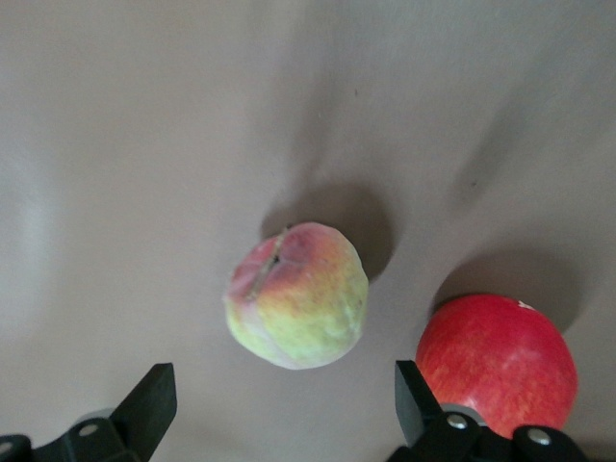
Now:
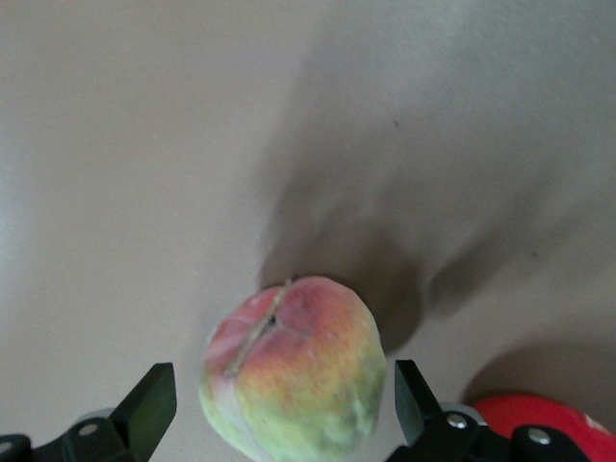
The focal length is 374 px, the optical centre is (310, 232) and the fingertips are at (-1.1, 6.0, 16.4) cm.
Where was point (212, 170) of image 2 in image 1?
[211, 148]
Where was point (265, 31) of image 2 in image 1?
[243, 27]
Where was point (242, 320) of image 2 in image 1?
[252, 263]
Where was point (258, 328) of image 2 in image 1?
[266, 265]
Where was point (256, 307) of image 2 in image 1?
[262, 252]
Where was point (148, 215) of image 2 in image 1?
[161, 192]
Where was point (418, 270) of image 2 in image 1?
[386, 208]
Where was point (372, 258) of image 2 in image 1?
[349, 203]
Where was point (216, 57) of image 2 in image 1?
[203, 52]
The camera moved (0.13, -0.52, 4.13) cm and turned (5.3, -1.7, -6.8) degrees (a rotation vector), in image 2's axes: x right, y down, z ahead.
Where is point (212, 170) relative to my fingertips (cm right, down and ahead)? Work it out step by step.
Same point in image 1: (211, 148)
Lens distortion: small
Without the rotation = (211, 148) rotated by (-5.3, 1.7, 6.8) degrees = (233, 174)
Shift in x = 233 - 212 = 21 px
Pixels from centre = 233 - 310 = -77 px
Depth = (focal length · move right - pixels from centre · move ahead) / shift = (374 · 0.13 - (-77) · 4.13) / 21 = (48.62 - (-318.01)) / 21 = 366.63 / 21 = 17.5 cm
Right of the camera = (x - centre x) · depth / focal length = (212 - 310) · 17.5 / 374 = -4.6 cm
Down from the camera = (y - centre y) · depth / focal length = (170 - 232) · 17.5 / 374 = -2.9 cm
Offset = (right, down, depth) - fingertips = (-4.6, -2.9, 17.5) - (-1.1, 6.0, 16.4) = (-3.5, -8.9, 1.1) cm
Would the fingertips close on that exact spot? no
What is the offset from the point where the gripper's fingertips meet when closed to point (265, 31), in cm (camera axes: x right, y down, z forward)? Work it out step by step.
Same point in image 1: (243, 27)
Lens distortion: small
Without the rotation = (243, 27) rotated by (-5.3, 1.7, 6.8) degrees = (279, 65)
Shift in y = 65 - 31 = 34 px
Pixels from centre = 65 - 232 = -167 px
Depth = (focal length · move down - pixels from centre · move ahead) / shift = (374 · (-0.52) - (-167) · 4.13) / 34 = (-194.48 - (-689.71)) / 34 = 495.23 / 34 = 14.6 cm
Right of the camera = (x - centre x) · depth / focal length = (265 - 310) · 14.6 / 374 = -1.8 cm
Down from the camera = (y - centre y) · depth / focal length = (31 - 232) · 14.6 / 374 = -7.8 cm
Offset = (right, down, depth) - fingertips = (-1.8, -7.8, 14.6) - (-1.1, 6.0, 16.4) = (-0.7, -13.8, -1.8) cm
Would the fingertips close on that exact spot? no
